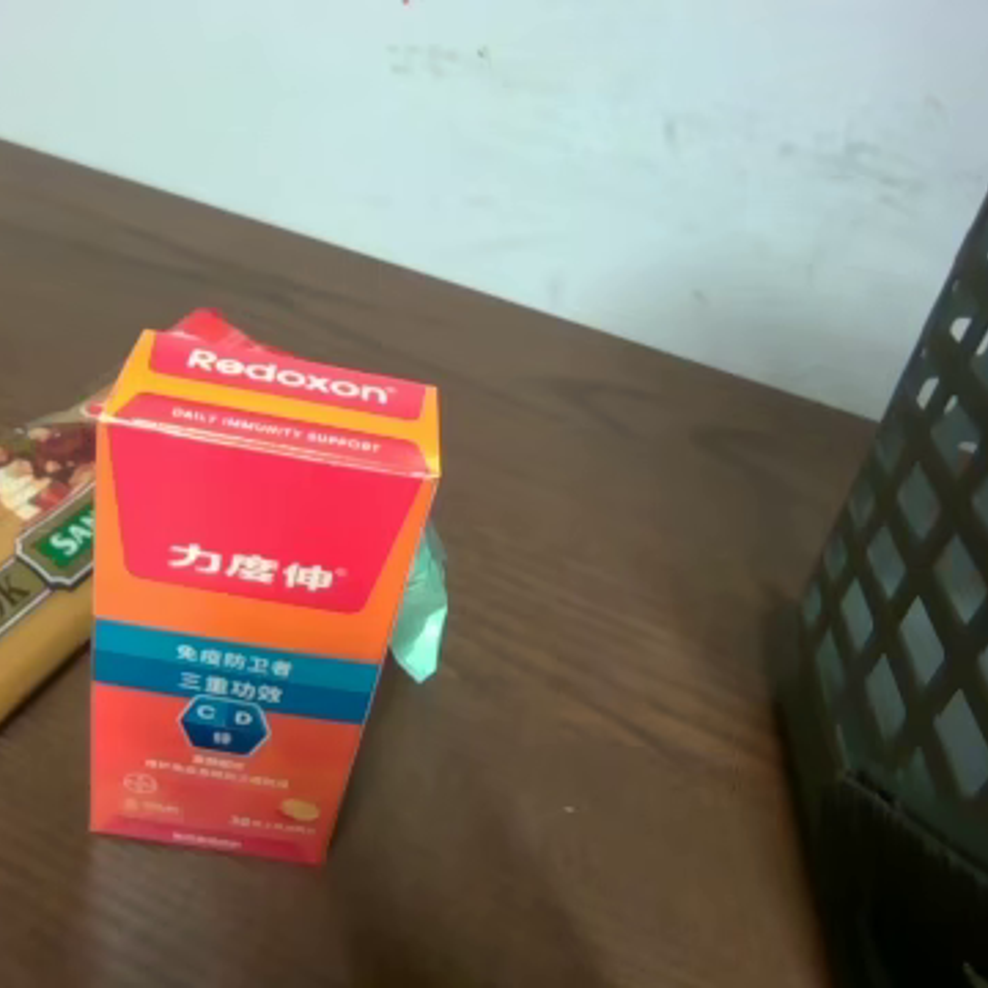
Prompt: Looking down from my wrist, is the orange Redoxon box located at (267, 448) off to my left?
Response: yes

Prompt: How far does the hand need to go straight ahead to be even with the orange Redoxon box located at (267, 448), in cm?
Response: 9.1 centimetres

